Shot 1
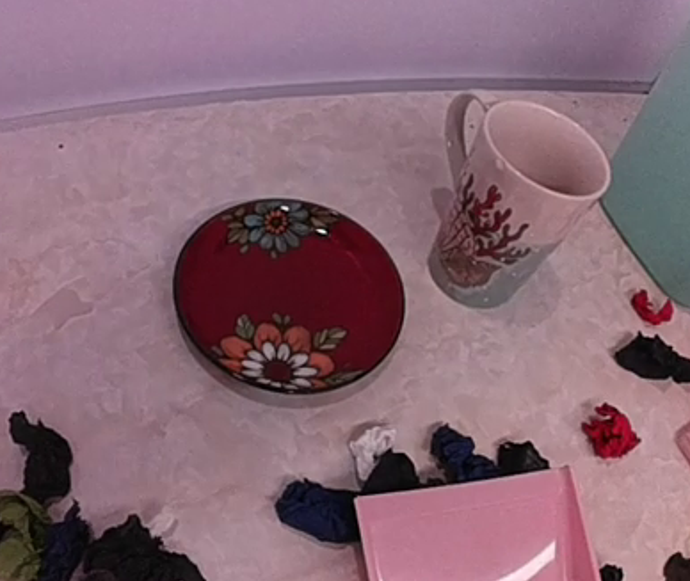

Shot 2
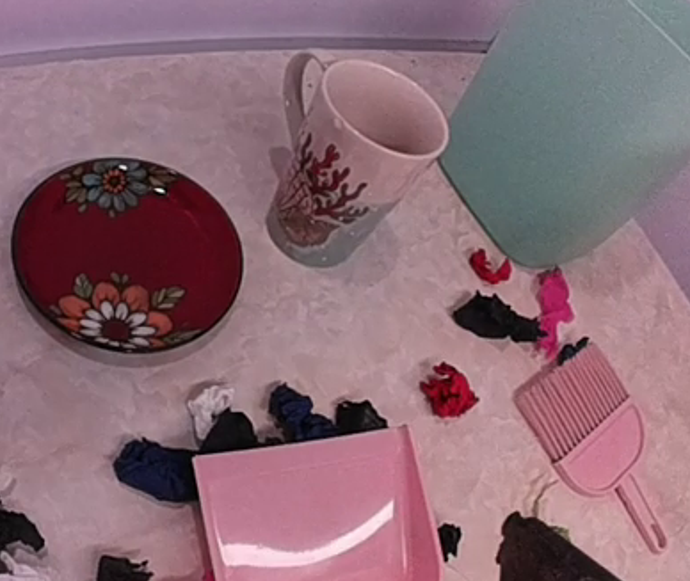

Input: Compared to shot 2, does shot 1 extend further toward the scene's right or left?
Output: left
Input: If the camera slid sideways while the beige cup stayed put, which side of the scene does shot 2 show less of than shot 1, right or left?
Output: left
